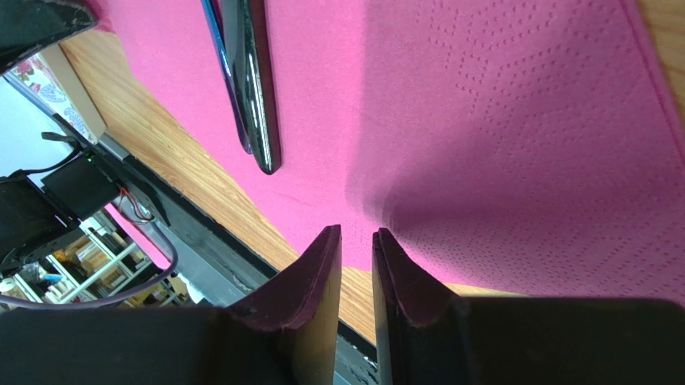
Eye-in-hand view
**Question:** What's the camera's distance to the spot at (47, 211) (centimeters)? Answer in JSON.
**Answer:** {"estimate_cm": 42.3}

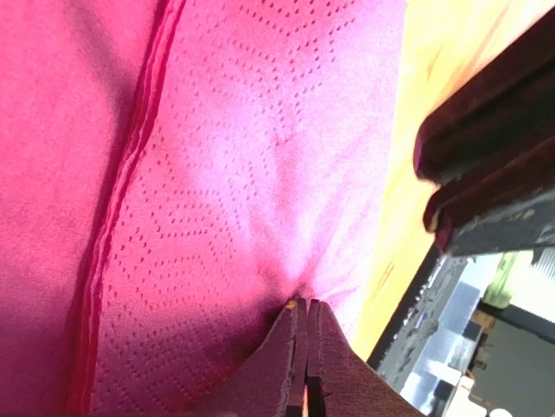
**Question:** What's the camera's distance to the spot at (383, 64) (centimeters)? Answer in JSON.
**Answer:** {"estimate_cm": 12.5}

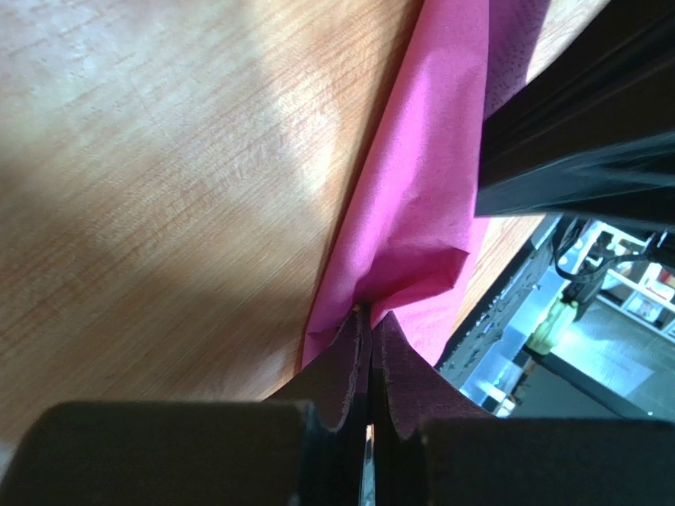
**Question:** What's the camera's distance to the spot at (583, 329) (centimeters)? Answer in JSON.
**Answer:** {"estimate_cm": 422.2}

